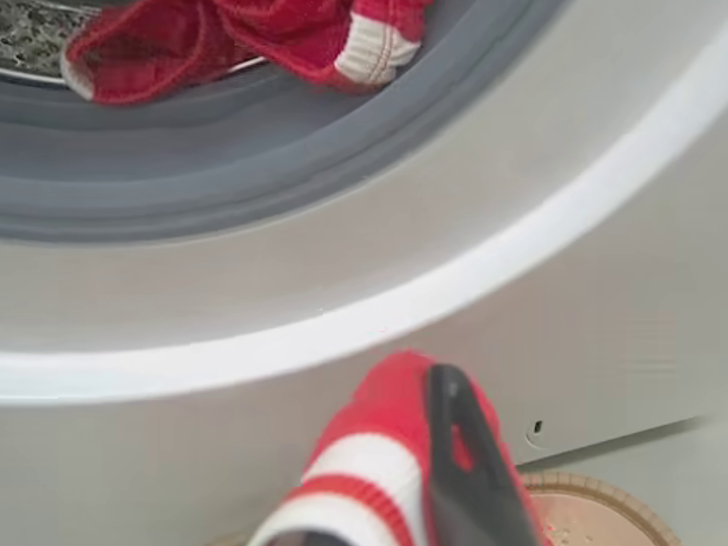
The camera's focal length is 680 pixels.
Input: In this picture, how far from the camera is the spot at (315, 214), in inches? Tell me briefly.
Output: Somewhere near 10.5 inches.
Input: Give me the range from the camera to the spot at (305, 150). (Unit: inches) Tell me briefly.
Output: 10.2 inches or so.
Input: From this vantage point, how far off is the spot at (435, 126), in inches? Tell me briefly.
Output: Roughly 9.8 inches.
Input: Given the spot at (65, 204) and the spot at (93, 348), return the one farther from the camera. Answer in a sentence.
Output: The spot at (93, 348), it's more distant.
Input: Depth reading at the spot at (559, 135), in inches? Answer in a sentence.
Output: That's 10.2 inches.
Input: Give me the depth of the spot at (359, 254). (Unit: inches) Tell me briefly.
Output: Around 11.5 inches.
